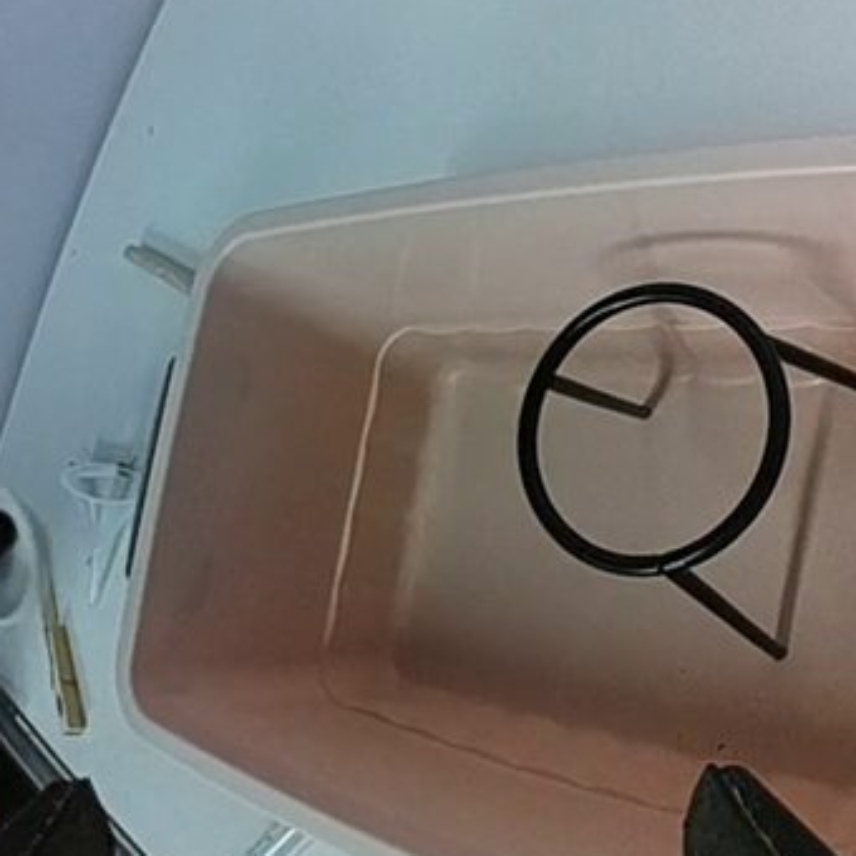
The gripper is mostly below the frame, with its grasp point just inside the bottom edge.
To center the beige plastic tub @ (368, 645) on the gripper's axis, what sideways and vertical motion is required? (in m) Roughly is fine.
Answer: left: 0.01; down: 0.21
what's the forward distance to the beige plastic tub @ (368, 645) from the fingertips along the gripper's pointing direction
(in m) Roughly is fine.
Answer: 0.25
